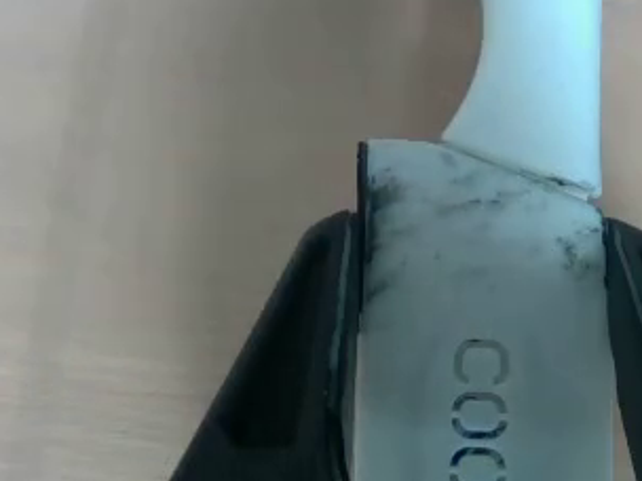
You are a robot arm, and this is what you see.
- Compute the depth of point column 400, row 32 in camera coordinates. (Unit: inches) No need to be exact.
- Looks like 8 inches.
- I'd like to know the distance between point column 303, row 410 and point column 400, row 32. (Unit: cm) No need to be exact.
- Around 15 centimeters, point to point.
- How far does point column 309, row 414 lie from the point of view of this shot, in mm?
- Looks like 86 millimeters.
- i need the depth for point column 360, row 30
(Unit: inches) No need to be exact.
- It's 8 inches away.
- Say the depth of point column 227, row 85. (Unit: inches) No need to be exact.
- Close to 8 inches.
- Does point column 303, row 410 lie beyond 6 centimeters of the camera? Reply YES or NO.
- YES
